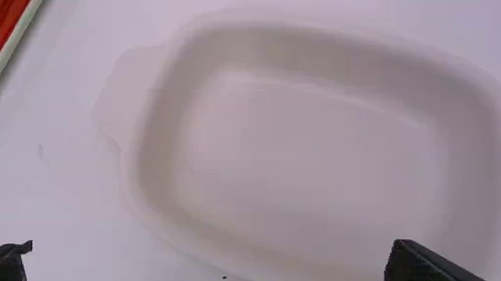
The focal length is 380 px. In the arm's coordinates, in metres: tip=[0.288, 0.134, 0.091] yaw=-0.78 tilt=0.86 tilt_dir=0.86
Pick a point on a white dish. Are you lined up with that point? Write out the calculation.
White dish: pixel (157, 131)
Going straight down, the gripper lands at: (226, 274)
Error right in the picture ≈ -0.038 m
Error up in the picture ≈ 0.078 m
Picture right, in the arm's axes = (cos(yaw), sin(yaw)) = (cos(-0.78), sin(-0.78)) = (0.711, -0.703)
Picture up, in the arm's axes = (-sin(yaw), cos(yaw)) = (0.703, 0.711)
Move = error right · picture right + error up · picture up = -0.038 · (0.711, -0.703) + 0.078 · (0.703, 0.711) = (0.028, 0.082) m
Target = tip + move = (0.288, 0.134) + (0.028, 0.082) = (0.316, 0.216) m
Distance to move = √(0.028² + 0.082²) = 0.087 m
Lined up (within 0.02 m)? 0.087 ≥ 0.02, so no
